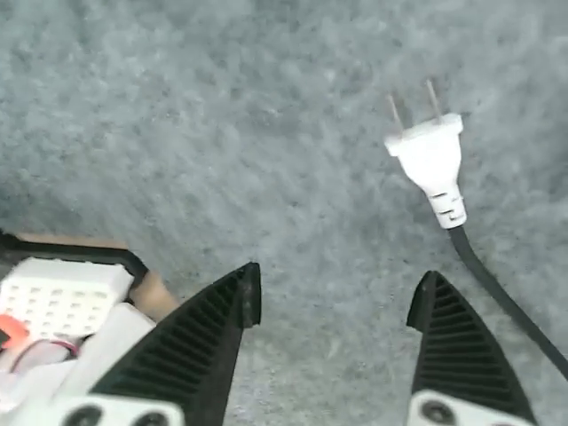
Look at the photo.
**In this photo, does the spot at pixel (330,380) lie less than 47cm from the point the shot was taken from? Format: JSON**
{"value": true}

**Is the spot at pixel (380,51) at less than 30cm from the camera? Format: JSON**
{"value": true}

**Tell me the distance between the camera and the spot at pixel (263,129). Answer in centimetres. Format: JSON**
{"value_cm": 14.6}

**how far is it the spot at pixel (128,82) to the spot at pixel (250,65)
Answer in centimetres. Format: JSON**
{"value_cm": 4.5}

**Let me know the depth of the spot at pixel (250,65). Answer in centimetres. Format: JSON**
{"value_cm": 13.6}

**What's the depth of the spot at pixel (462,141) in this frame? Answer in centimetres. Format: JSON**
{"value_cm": 14.0}

